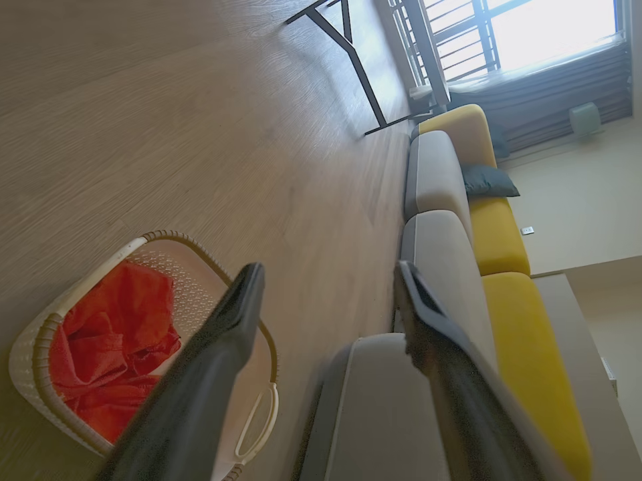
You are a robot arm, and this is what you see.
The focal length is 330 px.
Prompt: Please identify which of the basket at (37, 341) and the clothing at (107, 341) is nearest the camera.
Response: The basket

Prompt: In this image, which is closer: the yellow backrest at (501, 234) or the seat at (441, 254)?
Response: The seat

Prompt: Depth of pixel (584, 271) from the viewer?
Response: Roughly 2.242 m

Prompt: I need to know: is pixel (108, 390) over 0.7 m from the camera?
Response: No

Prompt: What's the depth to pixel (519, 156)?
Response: Roughly 3.684 m

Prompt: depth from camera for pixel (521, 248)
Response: Roughly 2.194 m

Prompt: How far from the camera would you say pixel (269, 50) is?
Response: Roughly 1.077 m

